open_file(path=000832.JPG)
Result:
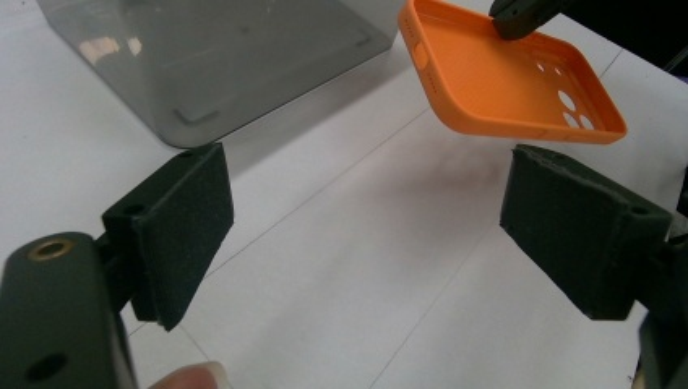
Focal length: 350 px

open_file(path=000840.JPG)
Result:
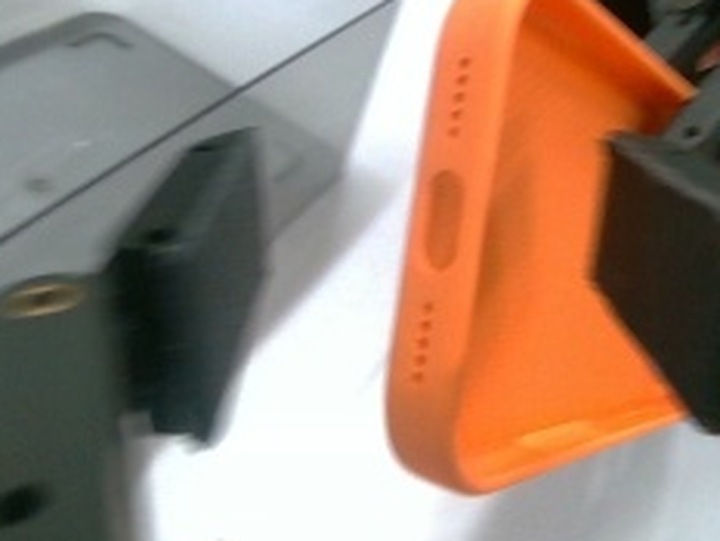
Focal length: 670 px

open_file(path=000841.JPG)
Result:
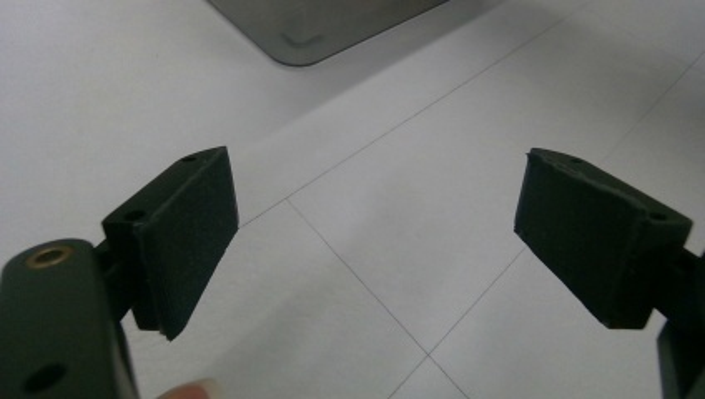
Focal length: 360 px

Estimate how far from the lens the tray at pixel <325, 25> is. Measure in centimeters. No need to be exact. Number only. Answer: 25
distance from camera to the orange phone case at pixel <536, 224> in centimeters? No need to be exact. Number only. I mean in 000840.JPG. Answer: 14
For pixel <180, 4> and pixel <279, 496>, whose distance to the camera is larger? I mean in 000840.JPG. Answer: pixel <180, 4>
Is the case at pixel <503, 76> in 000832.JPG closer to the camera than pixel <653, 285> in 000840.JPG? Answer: no
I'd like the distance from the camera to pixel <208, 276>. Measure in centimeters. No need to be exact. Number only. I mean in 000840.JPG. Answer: 9
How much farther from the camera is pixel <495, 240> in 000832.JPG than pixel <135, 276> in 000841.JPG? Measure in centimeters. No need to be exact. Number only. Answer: 16
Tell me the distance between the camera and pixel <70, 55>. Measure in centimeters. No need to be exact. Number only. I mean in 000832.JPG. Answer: 23
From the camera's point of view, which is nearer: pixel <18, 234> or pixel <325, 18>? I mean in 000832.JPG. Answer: pixel <18, 234>
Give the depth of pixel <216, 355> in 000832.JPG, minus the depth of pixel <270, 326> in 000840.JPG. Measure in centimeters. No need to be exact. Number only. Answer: -10
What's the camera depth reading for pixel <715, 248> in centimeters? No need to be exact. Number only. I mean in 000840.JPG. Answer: 7
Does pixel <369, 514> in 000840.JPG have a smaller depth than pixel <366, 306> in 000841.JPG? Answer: no
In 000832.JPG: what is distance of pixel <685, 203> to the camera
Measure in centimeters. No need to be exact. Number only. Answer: 30
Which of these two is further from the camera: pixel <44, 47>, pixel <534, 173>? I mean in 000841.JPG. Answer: pixel <44, 47>
